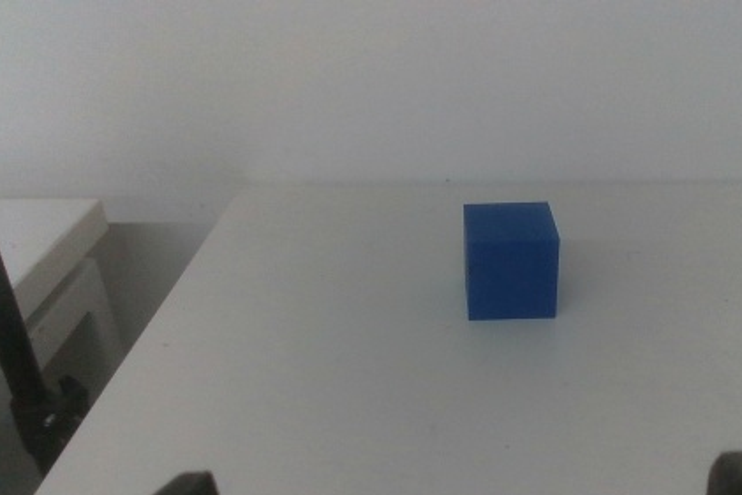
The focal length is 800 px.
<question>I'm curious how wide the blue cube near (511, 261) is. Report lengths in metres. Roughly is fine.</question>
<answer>About 0.05 m</answer>
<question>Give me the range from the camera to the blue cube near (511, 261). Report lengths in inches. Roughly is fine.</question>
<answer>About 17 in</answer>
